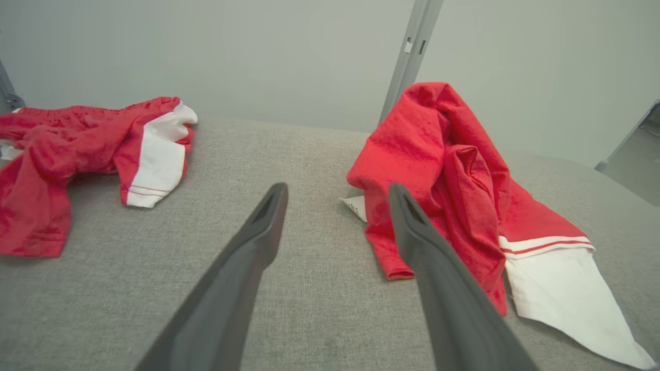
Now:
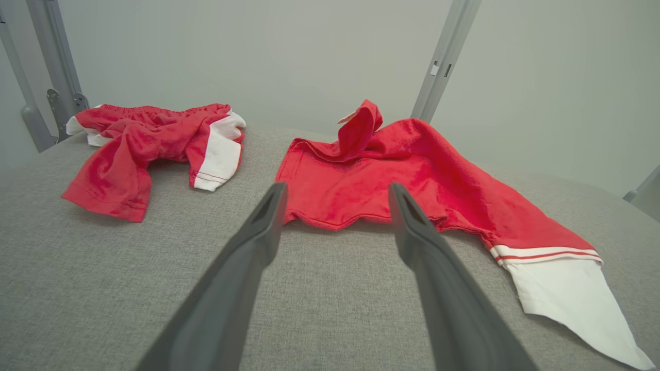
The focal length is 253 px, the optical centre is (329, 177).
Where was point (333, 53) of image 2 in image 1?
[298, 33]
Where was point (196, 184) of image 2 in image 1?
[129, 201]
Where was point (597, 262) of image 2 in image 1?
[589, 249]
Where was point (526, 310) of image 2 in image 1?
[521, 314]
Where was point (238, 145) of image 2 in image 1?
[182, 147]
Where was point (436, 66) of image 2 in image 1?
[410, 43]
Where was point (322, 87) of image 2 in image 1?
[289, 71]
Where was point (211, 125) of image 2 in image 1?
[146, 126]
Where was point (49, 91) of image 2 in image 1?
out of view
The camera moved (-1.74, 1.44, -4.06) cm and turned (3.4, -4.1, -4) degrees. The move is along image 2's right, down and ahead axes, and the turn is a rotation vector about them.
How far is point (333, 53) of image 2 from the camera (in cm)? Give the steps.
Same point in image 1: (298, 33)
Lens distortion: small
Without the rotation = (298, 33) rotated by (-3.4, 4.1, 4) degrees = (326, 52)
Disparity in x = 326 - 333 = -7 px, too small to triangulate
Depth ≈ 66.8 cm
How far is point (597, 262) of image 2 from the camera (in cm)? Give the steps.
Same point in image 1: (589, 249)
Lens distortion: too large to triangulate
Depth ≈ 27.9 cm
